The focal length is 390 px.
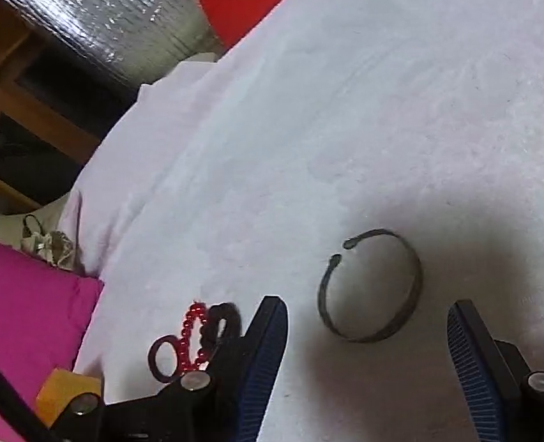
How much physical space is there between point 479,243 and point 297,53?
330 millimetres

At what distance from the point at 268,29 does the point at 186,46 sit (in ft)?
1.77

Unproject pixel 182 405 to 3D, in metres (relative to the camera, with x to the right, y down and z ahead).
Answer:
(-0.021, 0.039, 0.076)

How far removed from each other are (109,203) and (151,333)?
359 millimetres

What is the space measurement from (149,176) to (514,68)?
543 millimetres

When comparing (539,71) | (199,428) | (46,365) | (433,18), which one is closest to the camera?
(199,428)

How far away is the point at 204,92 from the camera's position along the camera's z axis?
57.6 centimetres

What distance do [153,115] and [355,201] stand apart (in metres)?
0.49

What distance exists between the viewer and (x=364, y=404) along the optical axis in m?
0.18

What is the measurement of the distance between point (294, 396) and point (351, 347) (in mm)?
49

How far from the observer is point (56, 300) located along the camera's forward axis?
62.6cm

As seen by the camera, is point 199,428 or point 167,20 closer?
point 199,428

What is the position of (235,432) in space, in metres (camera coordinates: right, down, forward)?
(-0.010, 0.044, 0.074)

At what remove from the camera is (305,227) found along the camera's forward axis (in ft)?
0.88

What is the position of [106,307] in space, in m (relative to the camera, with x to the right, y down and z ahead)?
(-0.257, 0.130, 0.554)

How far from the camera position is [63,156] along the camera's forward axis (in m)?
0.99

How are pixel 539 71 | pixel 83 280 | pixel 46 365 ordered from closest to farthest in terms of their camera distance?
pixel 539 71
pixel 46 365
pixel 83 280

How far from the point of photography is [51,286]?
643 mm

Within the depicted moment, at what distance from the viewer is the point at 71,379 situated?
41.4 cm

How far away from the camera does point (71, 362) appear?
1.965 ft

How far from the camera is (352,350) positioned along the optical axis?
195 mm

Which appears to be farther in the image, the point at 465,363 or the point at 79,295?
the point at 79,295

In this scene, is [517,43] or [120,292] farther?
[120,292]
